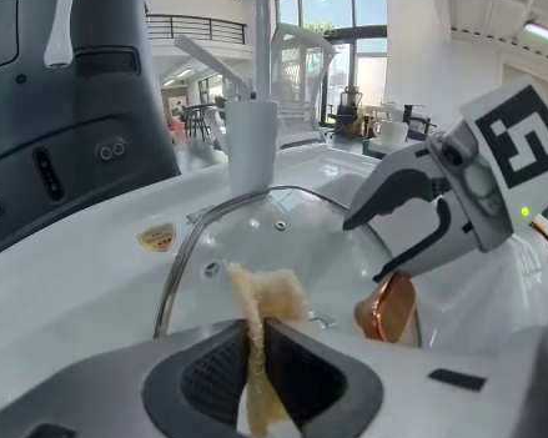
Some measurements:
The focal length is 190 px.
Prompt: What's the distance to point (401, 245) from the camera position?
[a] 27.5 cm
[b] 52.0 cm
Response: a

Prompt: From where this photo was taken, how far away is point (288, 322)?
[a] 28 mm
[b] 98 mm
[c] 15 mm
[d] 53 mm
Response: b

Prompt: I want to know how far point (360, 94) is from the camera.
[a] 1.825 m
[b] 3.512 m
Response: b

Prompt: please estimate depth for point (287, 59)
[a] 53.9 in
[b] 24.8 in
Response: b

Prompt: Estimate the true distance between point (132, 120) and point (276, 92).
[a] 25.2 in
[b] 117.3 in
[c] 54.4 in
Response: a

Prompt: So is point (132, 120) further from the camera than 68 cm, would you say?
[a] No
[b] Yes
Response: a

